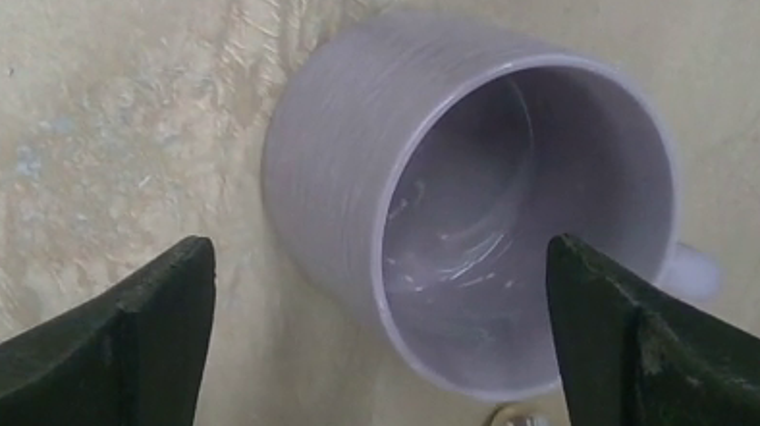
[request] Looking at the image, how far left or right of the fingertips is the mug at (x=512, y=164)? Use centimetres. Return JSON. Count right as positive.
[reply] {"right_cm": 4.6}
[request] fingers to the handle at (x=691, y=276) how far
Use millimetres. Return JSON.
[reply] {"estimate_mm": 119}
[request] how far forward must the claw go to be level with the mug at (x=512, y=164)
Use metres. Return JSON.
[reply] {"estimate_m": 0.089}
